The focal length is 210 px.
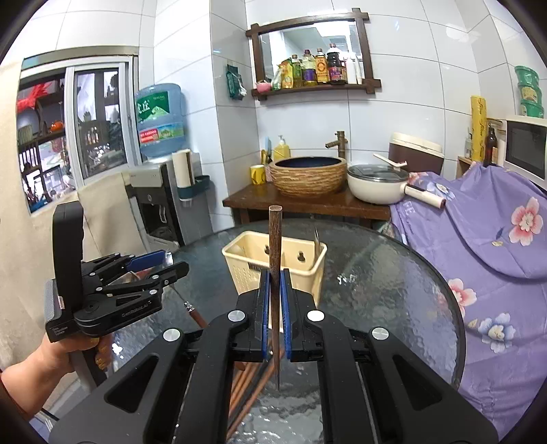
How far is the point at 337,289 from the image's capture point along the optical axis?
1.362 ft

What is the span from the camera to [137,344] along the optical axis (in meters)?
0.29

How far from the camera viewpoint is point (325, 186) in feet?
2.92

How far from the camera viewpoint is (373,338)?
0.205ft

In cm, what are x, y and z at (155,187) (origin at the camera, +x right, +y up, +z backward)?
(-57.2, 16.1, -90.2)

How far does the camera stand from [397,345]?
0.185ft

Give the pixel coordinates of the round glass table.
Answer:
(393, 283)

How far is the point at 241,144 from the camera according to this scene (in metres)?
1.15

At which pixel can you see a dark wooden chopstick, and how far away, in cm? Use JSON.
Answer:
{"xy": [275, 239], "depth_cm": 10.9}

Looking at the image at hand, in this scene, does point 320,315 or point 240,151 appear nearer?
point 320,315

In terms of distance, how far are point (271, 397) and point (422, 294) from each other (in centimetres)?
35.8

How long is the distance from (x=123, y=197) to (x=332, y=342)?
126.2 centimetres

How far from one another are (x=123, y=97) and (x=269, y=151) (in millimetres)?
1007

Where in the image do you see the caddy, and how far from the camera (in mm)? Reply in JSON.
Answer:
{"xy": [296, 275], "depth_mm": 253}

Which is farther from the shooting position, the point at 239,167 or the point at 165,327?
the point at 239,167

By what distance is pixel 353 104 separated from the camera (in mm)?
995

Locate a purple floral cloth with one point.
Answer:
(496, 239)

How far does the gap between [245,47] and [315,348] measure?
1504mm

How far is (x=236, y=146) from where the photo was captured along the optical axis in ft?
3.64

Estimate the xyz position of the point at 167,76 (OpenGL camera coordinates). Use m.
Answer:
(-0.630, 0.862, -0.923)

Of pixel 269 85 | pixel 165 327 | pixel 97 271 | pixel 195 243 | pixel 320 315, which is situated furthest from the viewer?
pixel 269 85
